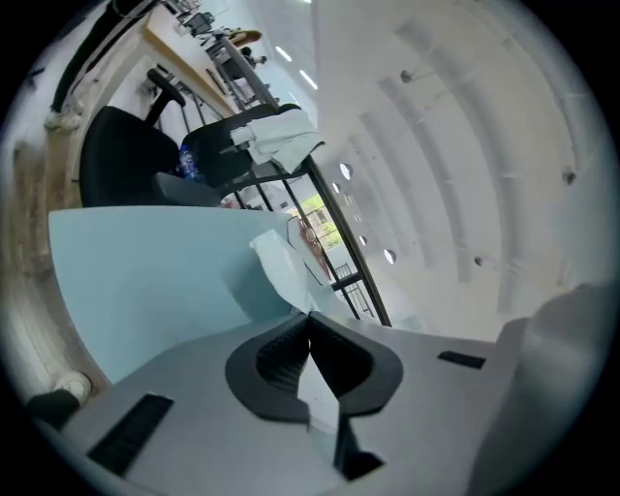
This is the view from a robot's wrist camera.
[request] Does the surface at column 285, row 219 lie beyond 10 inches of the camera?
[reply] Yes.
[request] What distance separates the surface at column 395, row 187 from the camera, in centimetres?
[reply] Approx. 441.2 centimetres.
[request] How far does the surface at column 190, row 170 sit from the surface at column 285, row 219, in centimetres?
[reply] Approx. 52.7 centimetres.
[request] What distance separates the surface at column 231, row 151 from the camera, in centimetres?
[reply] Approx. 57.8 centimetres.
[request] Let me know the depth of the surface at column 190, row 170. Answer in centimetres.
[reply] Approx. 53.4 centimetres.
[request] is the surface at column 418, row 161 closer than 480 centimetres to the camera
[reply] Yes.
